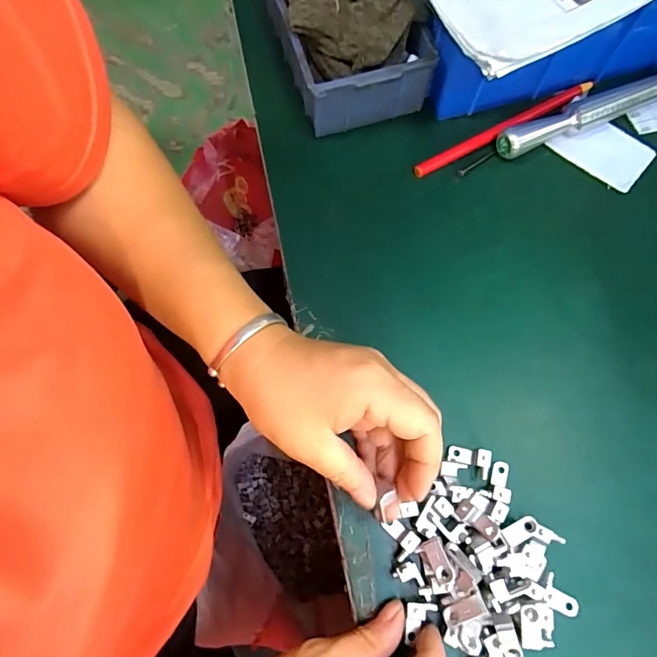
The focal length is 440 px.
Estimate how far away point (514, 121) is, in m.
0.339
